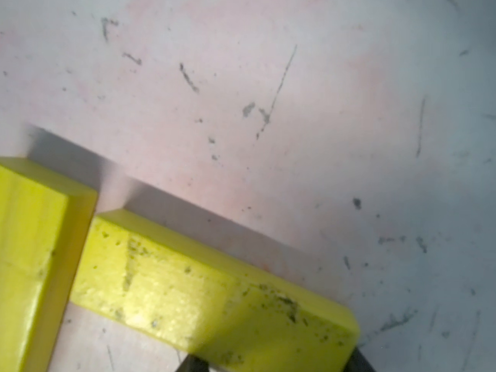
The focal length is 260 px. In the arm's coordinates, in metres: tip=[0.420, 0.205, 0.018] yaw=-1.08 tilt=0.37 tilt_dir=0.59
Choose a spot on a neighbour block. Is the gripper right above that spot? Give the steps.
Neighbour block: pixel (4, 288)
Where the gripper would land: (268, 355)
Gap right in the picture ≈ -0.087 m
Gap up in the picture ≈ 0.027 m
Picture right, in the arm's axes = (cos(yaw), sin(yaw)) = (cos(-1.08), sin(-1.08)) = (0.471, -0.882)
Picture up, in the arm's axes = (-sin(yaw), cos(yaw)) = (0.882, 0.471)
Move = gap right · picture right + gap up · picture up = -0.087 · (0.471, -0.882) + 0.027 · (0.882, 0.471) = (-0.017, 0.089) m
Goal = tip + move = (0.420, 0.205) + (-0.017, 0.089) = (0.403, 0.294) m
Distance to move = √((-0.017)² + 0.089²) = 0.091 m
Lined up (within 0.02 m)? 0.091 ≥ 0.02, so no
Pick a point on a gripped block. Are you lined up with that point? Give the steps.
Gripped block: pixel (214, 303)
Where the gripper would land: (268, 355)
Gap right in the picture ≈ -0.016 m
Gap up in the picture ≈ 0.025 m
Picture right, in the arm's axes = (cos(yaw), sin(yaw)) = (cos(-1.08), sin(-1.08)) = (0.471, -0.882)
Picture up, in the arm's axes = (-sin(yaw), cos(yaw)) = (0.882, 0.471)
Move = gap right · picture right + gap up · picture up = -0.016 · (0.471, -0.882) + 0.025 · (0.882, 0.471) = (0.015, 0.026) m
Goal = tip + move = (0.420, 0.205) + (0.015, 0.026) = (0.435, 0.231) m
Distance to move = √(0.015² + 0.026²) = 0.030 m
Lined up (within 0.02 m)? 0.030 ≥ 0.02, so no
